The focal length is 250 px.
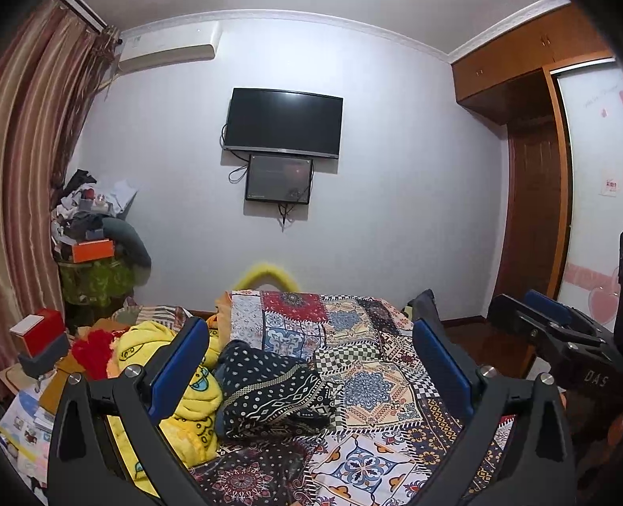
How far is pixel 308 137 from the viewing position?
138.8 centimetres

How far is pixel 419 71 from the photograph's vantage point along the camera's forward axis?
1.451 metres

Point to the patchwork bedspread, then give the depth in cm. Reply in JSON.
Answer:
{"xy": [374, 371], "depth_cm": 55.4}

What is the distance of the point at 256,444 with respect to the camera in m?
0.359

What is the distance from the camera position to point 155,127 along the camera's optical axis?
4.158ft

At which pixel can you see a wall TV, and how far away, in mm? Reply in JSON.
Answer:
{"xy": [283, 123], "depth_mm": 1346}

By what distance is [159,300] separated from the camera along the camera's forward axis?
151.0 cm

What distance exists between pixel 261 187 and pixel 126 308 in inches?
39.94

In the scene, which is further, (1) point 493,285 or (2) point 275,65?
(1) point 493,285

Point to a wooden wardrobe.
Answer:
(529, 172)

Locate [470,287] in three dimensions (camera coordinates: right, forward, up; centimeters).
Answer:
(149.6, 192.7, -32.8)

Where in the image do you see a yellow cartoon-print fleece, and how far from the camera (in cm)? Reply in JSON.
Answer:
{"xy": [191, 395], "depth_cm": 38.9}

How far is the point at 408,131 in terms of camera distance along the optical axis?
60.79 inches

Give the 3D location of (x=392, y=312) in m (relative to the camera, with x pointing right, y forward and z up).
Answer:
(0.338, 0.965, -0.252)

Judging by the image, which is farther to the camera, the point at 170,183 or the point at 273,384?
the point at 170,183

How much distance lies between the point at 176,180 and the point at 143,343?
1.253 meters

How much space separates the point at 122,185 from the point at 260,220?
105.5cm

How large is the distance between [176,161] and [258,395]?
1519 mm

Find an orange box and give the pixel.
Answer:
(92, 250)

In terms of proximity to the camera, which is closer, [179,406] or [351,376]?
[179,406]

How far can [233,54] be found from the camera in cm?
123.3

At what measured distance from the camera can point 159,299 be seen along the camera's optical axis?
4.947 ft
